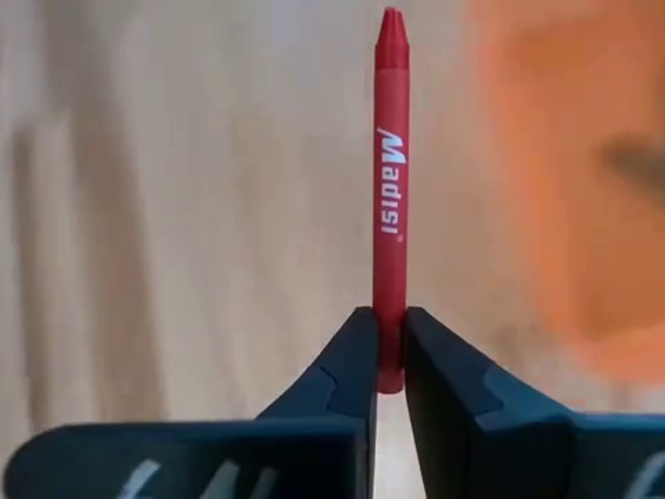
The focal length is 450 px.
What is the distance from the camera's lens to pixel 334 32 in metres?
0.25

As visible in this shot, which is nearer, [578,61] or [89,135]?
[578,61]

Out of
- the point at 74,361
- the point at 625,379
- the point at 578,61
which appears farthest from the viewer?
the point at 74,361

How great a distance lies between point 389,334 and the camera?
98 millimetres

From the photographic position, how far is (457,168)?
228 mm

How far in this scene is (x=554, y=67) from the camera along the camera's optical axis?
0.735 feet

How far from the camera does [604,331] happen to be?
8.04 inches

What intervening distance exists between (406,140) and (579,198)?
6.23 inches

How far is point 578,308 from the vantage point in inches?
8.18

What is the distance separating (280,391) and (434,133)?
156mm

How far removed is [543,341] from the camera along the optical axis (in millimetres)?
209

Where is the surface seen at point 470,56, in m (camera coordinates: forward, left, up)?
(0.234, -0.073, 0.102)

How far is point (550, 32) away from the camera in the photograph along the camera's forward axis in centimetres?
22.6

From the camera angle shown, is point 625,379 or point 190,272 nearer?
point 625,379

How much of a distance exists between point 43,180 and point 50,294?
0.07m

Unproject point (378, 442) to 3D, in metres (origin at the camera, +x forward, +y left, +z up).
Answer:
(0.219, -0.023, -0.095)

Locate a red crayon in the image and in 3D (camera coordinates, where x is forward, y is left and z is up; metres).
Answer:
(389,180), at (0.095, -0.012, 0.014)

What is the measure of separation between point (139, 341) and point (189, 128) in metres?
0.12
